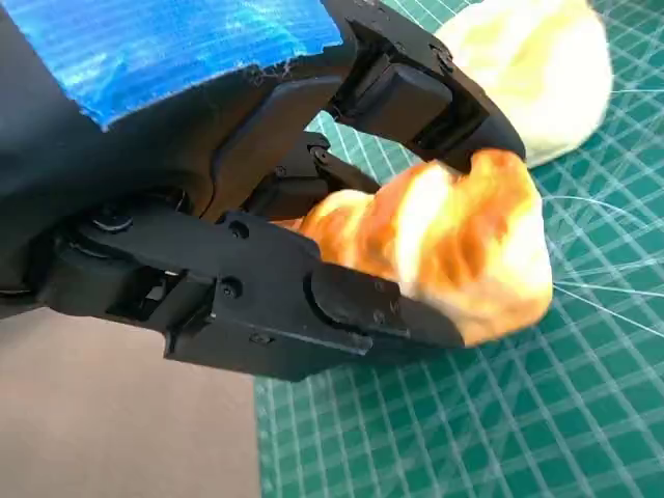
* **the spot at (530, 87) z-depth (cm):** 13.9
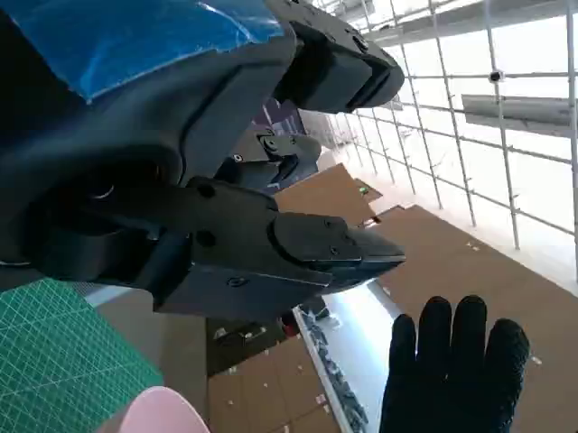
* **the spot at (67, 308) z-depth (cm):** 39.8
